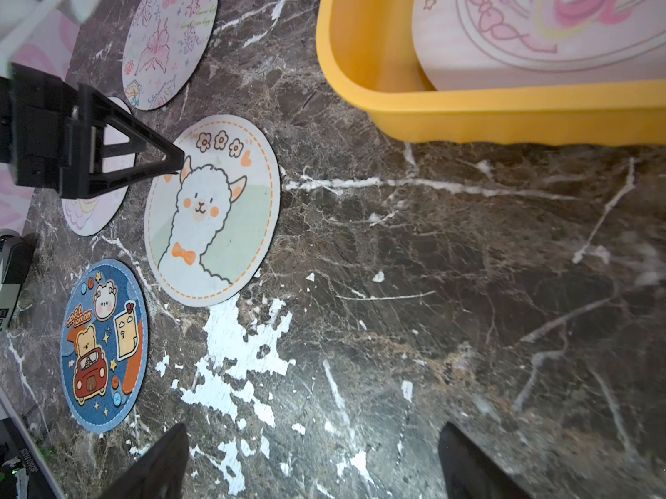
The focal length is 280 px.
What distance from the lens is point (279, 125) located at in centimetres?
24.3

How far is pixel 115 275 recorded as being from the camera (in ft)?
1.007

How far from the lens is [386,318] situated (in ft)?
0.625

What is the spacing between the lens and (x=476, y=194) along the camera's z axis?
7.03 inches

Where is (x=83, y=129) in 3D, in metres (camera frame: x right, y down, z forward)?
(-0.155, -0.069, 0.160)

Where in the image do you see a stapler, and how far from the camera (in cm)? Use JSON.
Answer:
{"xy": [1, 280], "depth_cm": 38.1}

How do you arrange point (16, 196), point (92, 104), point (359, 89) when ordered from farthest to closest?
point (16, 196) → point (92, 104) → point (359, 89)

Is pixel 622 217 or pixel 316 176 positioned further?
pixel 316 176

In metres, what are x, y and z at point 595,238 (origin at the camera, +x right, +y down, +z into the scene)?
(0.134, -0.005, 0.156)

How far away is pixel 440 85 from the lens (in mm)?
179

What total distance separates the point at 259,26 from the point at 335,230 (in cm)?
20.9

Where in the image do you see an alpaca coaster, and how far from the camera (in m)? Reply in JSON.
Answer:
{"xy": [212, 211], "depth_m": 0.260}

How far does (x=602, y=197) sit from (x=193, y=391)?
12.47 inches

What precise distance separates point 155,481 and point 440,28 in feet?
0.799

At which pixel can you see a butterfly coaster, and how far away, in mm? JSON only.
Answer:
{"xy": [169, 47], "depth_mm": 315}

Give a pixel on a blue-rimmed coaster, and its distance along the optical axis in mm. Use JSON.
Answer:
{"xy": [104, 346], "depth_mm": 302}

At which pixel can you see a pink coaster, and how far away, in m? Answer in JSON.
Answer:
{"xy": [563, 38], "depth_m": 0.154}

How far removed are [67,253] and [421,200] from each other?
463 mm

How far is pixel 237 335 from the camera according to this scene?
0.235 m

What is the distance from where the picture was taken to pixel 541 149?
169mm

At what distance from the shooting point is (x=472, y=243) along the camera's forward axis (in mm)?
177

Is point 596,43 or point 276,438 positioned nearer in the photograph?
point 596,43
